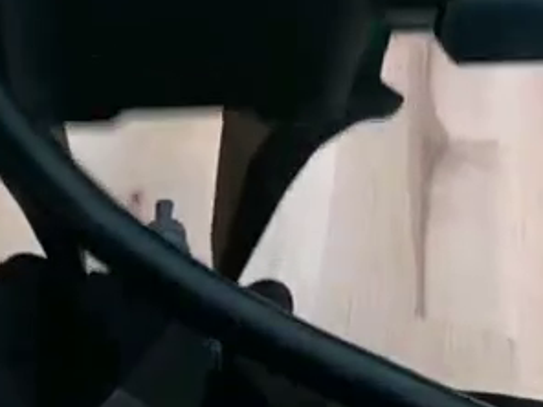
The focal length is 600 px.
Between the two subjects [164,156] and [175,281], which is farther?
[164,156]

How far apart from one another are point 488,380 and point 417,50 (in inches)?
7.88

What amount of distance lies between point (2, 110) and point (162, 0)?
0.023m

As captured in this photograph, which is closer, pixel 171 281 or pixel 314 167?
pixel 171 281

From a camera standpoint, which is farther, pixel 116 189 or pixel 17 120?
pixel 116 189

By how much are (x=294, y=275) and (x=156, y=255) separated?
217 mm

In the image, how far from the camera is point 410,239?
303 mm

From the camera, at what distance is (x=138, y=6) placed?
7.2 centimetres

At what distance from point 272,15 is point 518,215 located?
0.898ft

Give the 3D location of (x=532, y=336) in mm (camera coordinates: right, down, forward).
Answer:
(112, 59, 285)

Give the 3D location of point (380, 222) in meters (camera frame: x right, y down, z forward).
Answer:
(0.051, 0.010, 0.305)

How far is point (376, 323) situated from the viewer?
274mm

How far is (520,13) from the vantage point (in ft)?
0.466

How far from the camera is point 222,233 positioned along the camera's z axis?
0.178 metres

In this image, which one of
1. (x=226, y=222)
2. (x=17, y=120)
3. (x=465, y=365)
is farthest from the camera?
(x=465, y=365)

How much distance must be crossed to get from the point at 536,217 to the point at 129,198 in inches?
7.91

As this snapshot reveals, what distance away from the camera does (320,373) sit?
6.7 centimetres

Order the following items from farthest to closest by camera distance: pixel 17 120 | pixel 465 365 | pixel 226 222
1. pixel 465 365
2. pixel 226 222
3. pixel 17 120

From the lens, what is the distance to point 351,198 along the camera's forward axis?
31.0 cm

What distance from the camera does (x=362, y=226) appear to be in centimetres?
30.2

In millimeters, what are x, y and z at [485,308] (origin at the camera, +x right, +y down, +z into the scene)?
(93, 48, 288)

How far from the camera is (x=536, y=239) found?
12.42 inches

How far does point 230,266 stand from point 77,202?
0.116 m
